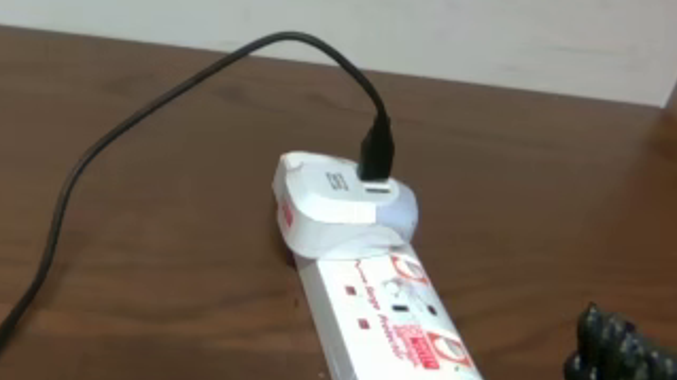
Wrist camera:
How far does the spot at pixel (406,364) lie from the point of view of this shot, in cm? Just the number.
30.5
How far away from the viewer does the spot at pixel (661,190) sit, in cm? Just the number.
58.5
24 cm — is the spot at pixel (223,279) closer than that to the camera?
No.
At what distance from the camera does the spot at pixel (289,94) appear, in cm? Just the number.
56.4
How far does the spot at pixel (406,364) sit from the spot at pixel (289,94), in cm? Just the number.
30.8
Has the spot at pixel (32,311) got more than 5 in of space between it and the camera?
Yes.
